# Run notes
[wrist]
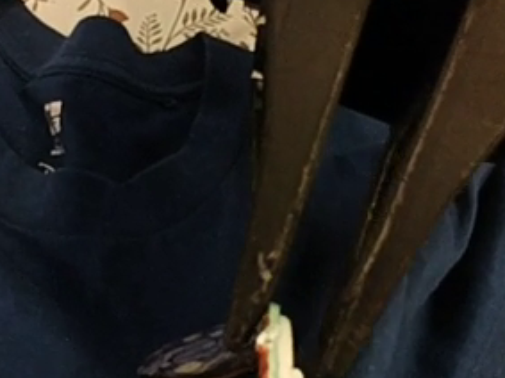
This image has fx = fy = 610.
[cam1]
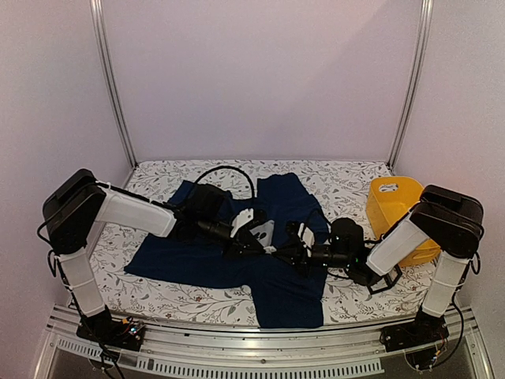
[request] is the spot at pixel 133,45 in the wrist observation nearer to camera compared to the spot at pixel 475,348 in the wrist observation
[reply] no
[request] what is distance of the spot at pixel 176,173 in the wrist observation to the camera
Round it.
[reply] Roughly 21 cm.
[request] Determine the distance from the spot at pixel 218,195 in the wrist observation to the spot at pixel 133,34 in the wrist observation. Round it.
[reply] Just about 10 cm.
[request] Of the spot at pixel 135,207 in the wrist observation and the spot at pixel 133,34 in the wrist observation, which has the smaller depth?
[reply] The nearer one is the spot at pixel 135,207 in the wrist observation.
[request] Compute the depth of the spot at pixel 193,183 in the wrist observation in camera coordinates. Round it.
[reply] About 21 cm.
